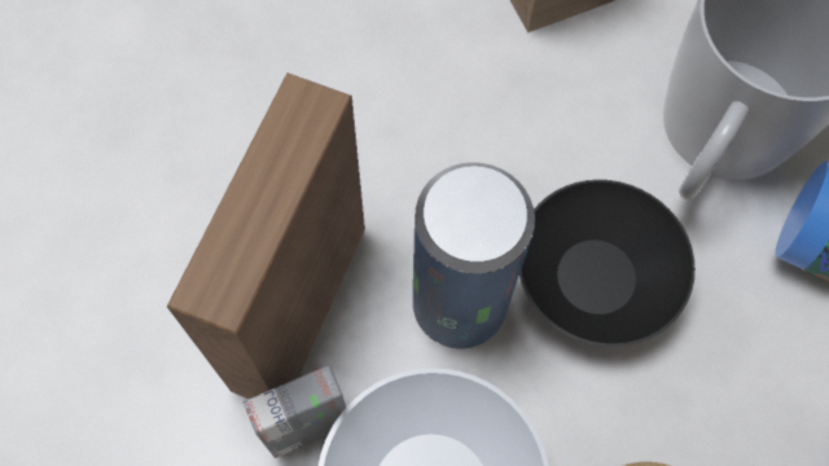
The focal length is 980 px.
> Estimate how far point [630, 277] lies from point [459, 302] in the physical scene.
13.7 cm.
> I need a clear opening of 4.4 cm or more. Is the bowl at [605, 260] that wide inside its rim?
Yes.
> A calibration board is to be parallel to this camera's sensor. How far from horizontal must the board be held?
22 degrees.
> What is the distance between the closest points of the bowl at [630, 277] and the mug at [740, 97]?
0.9 cm.
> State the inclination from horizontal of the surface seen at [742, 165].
83 degrees.
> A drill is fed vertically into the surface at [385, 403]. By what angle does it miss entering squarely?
63 degrees.
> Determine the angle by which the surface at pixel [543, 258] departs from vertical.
46 degrees.
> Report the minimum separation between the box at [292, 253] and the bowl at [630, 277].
8.7 cm.
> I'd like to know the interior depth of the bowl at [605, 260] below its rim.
2.7 cm.
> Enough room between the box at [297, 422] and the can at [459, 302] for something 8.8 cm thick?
No.
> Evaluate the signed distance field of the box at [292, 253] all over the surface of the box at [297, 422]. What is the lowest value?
0.5 cm.
